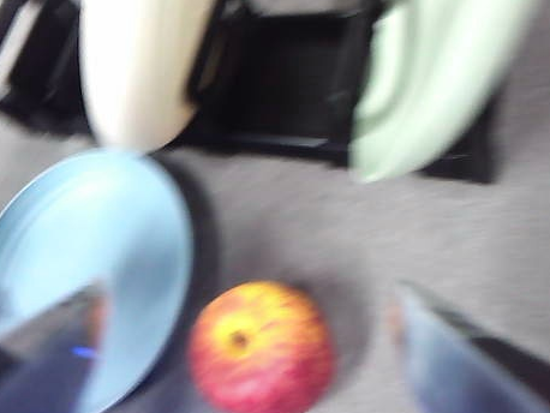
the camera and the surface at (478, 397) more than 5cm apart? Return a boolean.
true
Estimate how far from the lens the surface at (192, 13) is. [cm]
approx. 30.9cm
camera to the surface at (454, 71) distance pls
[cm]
approx. 19.4cm
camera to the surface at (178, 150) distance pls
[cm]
approx. 41.4cm
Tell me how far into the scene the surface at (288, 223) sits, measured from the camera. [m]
approx. 0.355m
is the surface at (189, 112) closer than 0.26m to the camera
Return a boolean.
false
